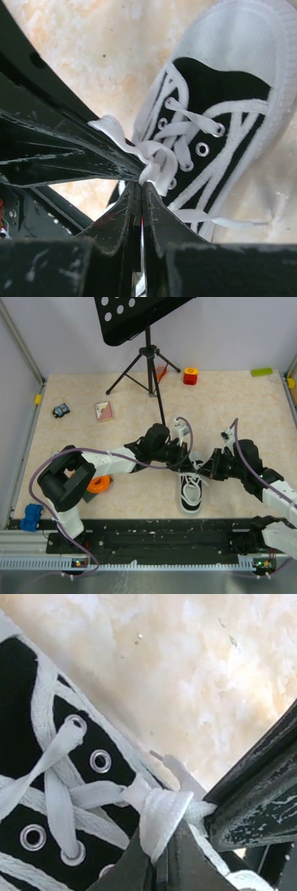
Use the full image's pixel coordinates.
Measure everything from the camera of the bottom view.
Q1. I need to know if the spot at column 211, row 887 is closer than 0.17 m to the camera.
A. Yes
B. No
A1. A

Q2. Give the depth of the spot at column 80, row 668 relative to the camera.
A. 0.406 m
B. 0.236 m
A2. B

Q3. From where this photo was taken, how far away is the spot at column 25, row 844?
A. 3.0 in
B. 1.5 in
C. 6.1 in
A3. C

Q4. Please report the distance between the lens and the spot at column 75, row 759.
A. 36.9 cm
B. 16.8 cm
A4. B

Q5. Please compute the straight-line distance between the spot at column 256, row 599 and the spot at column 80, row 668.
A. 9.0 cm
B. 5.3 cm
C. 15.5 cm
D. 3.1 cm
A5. C

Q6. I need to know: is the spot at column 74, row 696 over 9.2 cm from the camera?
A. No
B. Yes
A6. B

